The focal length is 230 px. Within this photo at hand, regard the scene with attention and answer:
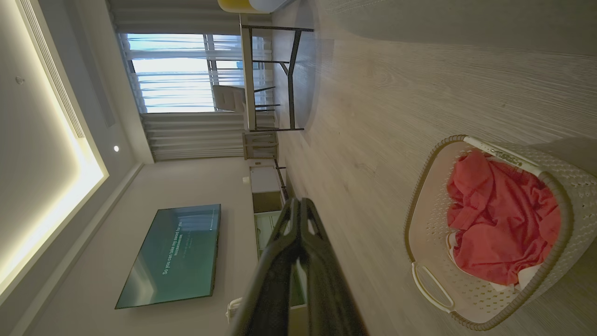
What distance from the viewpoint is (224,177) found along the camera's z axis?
148.62 inches

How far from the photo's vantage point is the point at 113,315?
6.305 feet

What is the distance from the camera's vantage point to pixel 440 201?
48.0 centimetres

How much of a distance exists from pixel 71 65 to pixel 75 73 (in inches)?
3.79

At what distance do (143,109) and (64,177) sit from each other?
5.288ft

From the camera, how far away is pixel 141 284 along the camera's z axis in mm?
2093

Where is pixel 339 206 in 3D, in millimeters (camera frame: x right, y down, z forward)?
(237, 228, 1311)

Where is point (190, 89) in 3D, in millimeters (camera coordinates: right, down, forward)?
(-1767, -1275, 3770)

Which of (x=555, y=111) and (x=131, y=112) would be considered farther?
(x=131, y=112)

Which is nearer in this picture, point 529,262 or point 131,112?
point 529,262

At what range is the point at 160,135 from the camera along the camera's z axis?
3.937 meters

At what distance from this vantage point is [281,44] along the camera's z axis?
8.820 feet

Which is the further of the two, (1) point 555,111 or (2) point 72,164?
(2) point 72,164

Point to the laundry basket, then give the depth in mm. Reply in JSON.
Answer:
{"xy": [426, 233], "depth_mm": 500}

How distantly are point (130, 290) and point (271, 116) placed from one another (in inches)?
114.14

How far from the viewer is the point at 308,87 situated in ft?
5.767

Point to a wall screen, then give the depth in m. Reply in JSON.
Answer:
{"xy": [172, 254], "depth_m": 2.400}

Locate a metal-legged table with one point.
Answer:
[248, 80]

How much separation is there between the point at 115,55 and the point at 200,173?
2.062 metres

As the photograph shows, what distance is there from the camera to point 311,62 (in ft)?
5.296
